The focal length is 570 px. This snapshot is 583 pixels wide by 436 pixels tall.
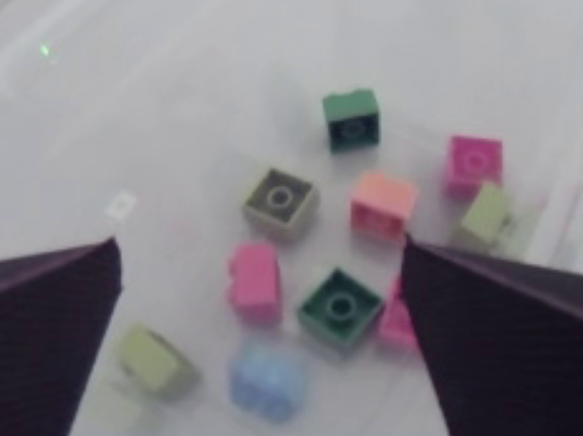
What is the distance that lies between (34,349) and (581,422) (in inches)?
2.73

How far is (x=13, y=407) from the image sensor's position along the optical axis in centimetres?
6.8

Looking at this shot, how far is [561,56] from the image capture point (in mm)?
281

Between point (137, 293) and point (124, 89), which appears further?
point (137, 293)

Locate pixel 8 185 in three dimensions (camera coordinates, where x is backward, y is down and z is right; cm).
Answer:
(-18.6, -0.9, -10.0)

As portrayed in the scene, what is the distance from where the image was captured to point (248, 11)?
0.851ft

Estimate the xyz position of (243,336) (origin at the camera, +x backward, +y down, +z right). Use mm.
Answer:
(-298, 63, -24)

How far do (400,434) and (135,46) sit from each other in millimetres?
216

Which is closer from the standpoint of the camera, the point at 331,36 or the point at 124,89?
the point at 124,89

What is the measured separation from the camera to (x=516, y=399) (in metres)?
0.071

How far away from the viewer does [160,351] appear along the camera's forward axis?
0.261 m

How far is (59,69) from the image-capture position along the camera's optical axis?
0.186 m

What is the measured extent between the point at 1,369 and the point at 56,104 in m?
0.147

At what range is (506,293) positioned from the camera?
73 mm

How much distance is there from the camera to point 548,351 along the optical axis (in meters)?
0.063

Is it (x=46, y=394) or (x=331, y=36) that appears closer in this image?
(x=46, y=394)

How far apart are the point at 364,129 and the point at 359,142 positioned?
0.013 metres

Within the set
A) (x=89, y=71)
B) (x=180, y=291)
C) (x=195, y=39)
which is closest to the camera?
(x=89, y=71)

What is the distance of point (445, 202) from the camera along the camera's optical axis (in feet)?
1.075

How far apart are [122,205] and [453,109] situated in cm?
22.1

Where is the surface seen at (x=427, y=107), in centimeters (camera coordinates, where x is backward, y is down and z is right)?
(-36.2, -7.0, 9.0)

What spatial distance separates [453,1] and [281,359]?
0.695 ft

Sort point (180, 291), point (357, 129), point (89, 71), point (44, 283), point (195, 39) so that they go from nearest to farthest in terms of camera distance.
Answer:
1. point (44, 283)
2. point (89, 71)
3. point (195, 39)
4. point (180, 291)
5. point (357, 129)
